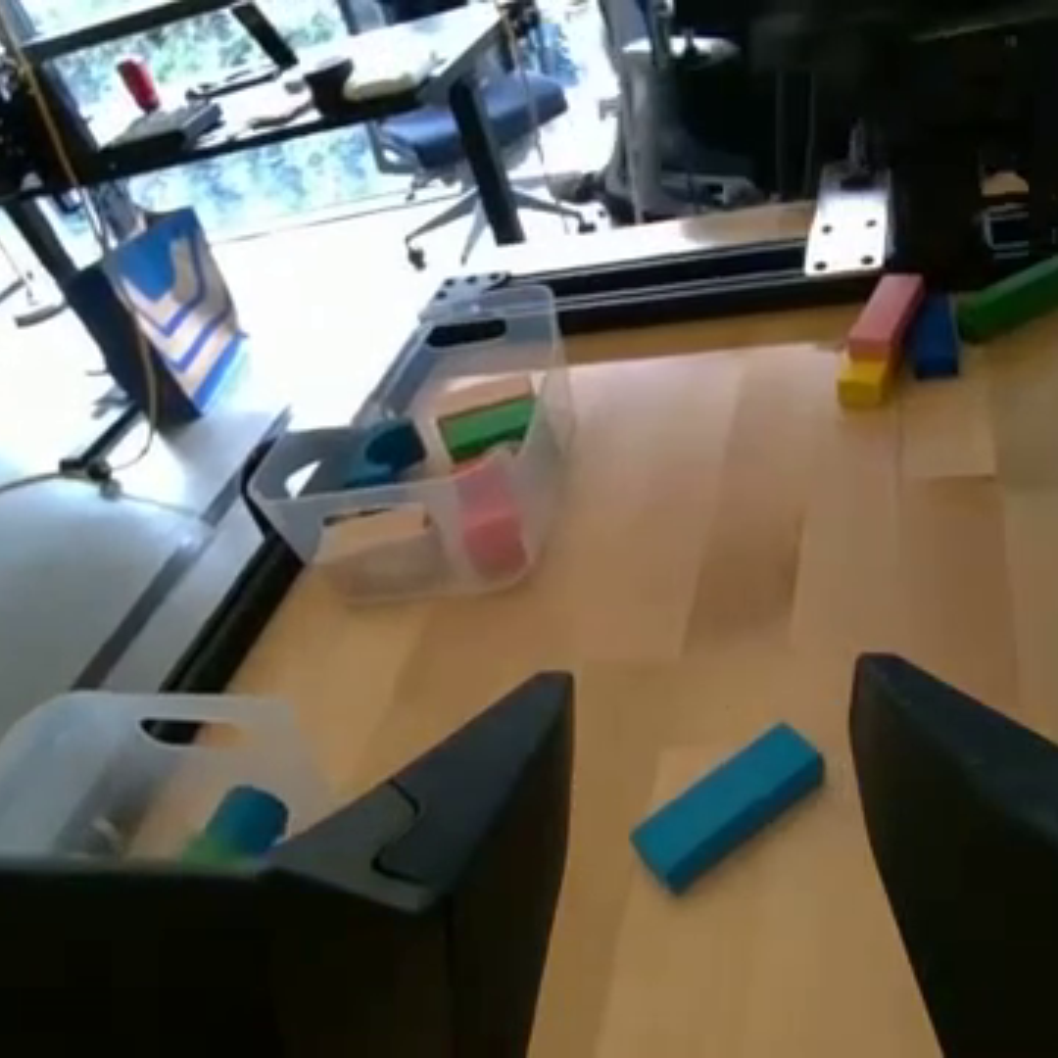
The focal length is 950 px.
Quick check: the blue block located at (768, 777) wider than 0.54 inches? (yes/no)
=> yes
How long does the blue block located at (768, 777) measure from end to end, in inches?
=> Around 2.9 inches long.
What depth would a depth sensor at the camera report for the green block located at (1041, 289), in inches?
=> 21.9 inches or so.
